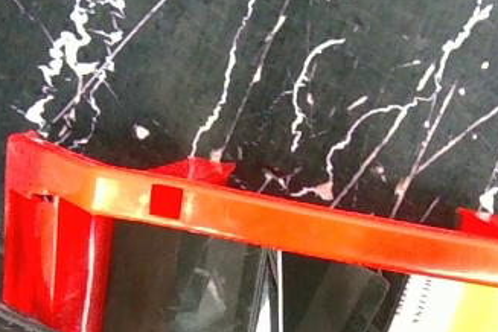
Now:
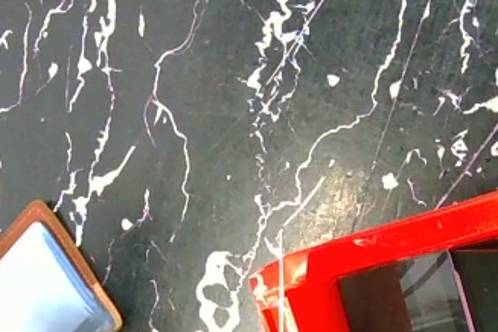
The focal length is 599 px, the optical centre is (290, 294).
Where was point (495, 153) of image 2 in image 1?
hidden
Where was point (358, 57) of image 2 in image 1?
[174, 111]
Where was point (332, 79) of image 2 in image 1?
[141, 132]
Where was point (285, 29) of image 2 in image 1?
[81, 58]
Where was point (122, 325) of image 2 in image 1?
out of view
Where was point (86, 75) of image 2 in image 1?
out of view
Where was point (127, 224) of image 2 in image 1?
out of view
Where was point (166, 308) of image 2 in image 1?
out of view
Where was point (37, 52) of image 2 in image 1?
out of view
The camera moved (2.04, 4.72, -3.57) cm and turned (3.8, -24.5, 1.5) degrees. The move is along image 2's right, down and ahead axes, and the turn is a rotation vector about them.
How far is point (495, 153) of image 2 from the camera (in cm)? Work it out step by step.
In image 1: hidden, so can't triangulate
Depth by eye ≈ 22.6 cm
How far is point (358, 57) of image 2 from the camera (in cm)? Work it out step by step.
In image 1: (174, 111)
Lens distortion: small
Corrected for the turn = (174, 111) rotated by (-3.8, 24.5, -1.5) degrees = (430, 153)
Disparity in y = 153 − 57 = 96 px
Pixels from centre = 153 − 294 = -141 px
Depth = (focal length × move down − pixels from centre × move ahead) ÷ disparity = (599 × 4.72 − (-141) × (-3.57)) ÷ 96 = (2827.28 − 503.37) ÷ 96 = 2323.91 ÷ 96 = 24.2 cm
